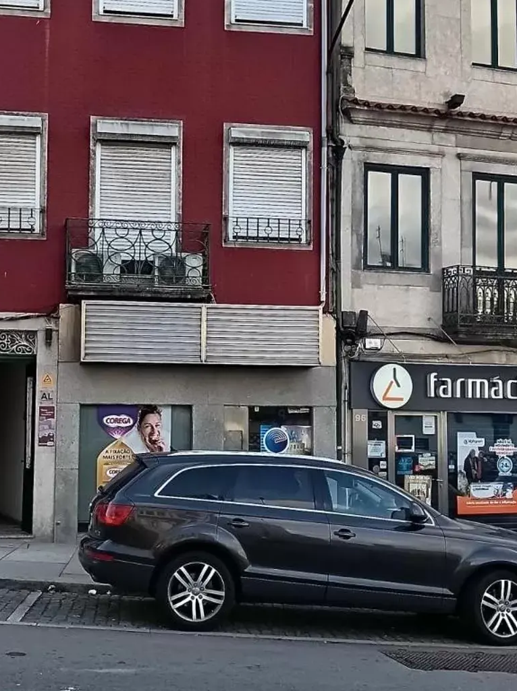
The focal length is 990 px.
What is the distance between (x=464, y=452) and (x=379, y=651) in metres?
8.54

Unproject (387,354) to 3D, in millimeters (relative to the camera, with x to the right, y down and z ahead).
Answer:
(2140, 145, 16731)

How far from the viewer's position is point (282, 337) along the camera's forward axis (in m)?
15.7

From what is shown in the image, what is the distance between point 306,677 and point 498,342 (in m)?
10.7

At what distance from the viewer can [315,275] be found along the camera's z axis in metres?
16.4

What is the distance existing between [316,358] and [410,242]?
295cm

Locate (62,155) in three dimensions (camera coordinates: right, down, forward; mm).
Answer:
(-3128, -3039, 15537)

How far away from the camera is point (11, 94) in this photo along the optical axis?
50.7 ft

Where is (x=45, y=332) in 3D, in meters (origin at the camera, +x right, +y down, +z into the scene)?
(-3.35, -0.21, 15.31)

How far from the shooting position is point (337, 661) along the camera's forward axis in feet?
27.5

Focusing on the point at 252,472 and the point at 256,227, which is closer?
the point at 252,472

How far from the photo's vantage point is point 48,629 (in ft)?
29.8

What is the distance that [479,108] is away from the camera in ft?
58.5

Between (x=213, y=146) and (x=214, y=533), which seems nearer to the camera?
(x=214, y=533)

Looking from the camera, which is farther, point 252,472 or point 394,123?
point 394,123

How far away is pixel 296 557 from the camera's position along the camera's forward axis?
31.8 feet

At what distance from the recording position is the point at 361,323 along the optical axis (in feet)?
53.7

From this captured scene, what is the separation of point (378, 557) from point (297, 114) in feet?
29.6

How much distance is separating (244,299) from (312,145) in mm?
2841

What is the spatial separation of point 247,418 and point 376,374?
7.55 ft

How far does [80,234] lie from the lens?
15415 millimetres
